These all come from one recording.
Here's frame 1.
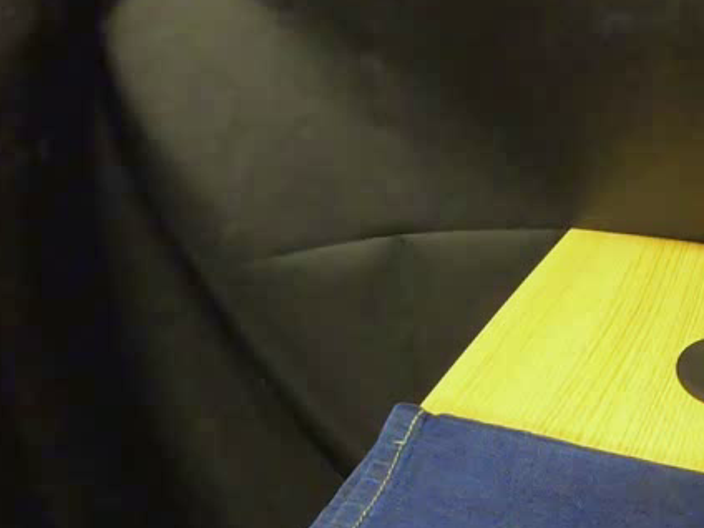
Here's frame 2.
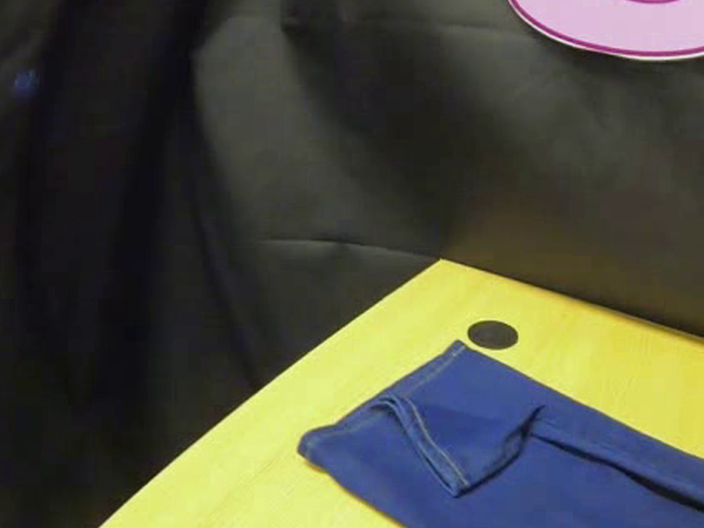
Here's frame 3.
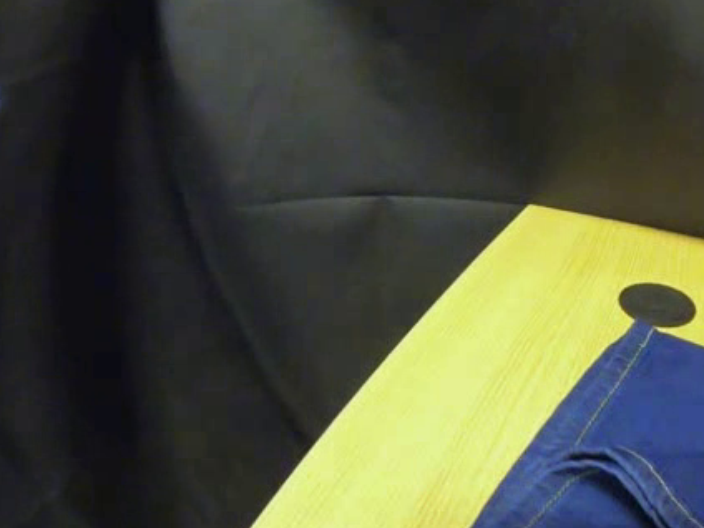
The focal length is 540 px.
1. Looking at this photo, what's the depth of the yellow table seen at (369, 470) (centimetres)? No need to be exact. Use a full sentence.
The image puts the yellow table seen at (369, 470) at a depth of 23 centimeters.
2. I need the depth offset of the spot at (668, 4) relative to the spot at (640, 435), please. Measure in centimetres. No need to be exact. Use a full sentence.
Seen from the camera, the spot at (668, 4) lies further off than the spot at (640, 435) by about 10 centimeters.
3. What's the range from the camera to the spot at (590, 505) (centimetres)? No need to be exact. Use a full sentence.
The spot at (590, 505) is at a depth of 18 centimeters.
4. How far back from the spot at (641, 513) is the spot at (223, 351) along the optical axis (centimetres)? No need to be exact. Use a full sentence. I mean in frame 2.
How much farther the spot at (223, 351) is than the spot at (641, 513) from the camera: 60 centimeters.
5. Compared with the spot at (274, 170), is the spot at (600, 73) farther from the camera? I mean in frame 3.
no
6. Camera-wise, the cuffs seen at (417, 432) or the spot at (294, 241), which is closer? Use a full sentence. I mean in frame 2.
Comparing the cuffs seen at (417, 432) and the spot at (294, 241), the smaller distance from the camera belongs to the cuffs seen at (417, 432).
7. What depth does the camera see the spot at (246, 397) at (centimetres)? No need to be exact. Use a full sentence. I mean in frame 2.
The depth of the spot at (246, 397) is 92 centimeters.
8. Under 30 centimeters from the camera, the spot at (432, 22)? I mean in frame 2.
no
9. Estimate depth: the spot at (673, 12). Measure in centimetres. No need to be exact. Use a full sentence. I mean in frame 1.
The spot at (673, 12) sits 23 centimeters from the camera.
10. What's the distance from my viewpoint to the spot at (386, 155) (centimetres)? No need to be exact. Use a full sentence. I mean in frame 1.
The spot at (386, 155) sits 42 centimeters from the camera.
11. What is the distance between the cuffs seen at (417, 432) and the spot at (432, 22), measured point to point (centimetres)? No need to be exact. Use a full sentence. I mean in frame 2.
Measured in 3D, the distance from the cuffs seen at (417, 432) to the spot at (432, 22) is 51 centimeters.
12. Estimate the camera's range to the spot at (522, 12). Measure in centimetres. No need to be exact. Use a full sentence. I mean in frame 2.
Relative to the camera, the spot at (522, 12) sits at a depth of 51 centimeters.
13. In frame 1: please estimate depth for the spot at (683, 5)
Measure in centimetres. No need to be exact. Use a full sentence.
The estimated depth of the spot at (683, 5) from the camera is 22 centimeters.
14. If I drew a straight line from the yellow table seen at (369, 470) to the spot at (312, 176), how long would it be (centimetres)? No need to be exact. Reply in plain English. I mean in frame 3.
Straight-line distance, the yellow table seen at (369, 470) to the spot at (312, 176): 38 centimeters.
